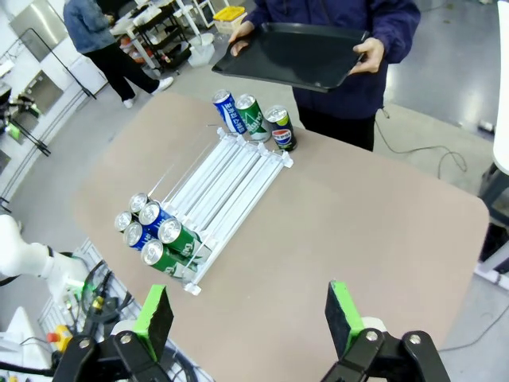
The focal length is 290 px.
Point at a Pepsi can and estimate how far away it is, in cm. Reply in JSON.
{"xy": [276, 115], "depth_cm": 61.4}
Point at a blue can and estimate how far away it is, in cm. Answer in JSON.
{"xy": [223, 99], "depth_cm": 68.2}
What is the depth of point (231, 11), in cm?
284.0
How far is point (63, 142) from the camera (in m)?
3.240
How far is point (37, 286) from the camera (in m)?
2.108
